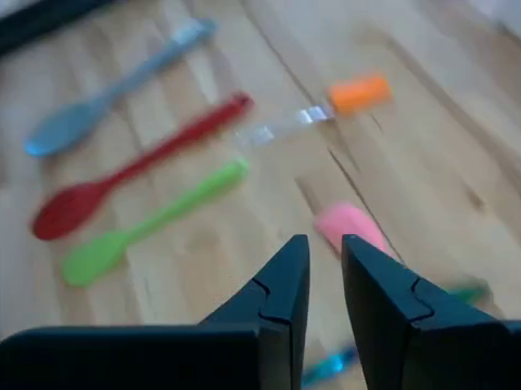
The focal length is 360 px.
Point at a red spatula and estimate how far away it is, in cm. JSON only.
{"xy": [67, 210], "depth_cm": 37.1}
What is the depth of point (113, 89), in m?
0.43
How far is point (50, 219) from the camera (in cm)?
37.2
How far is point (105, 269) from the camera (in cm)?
33.7
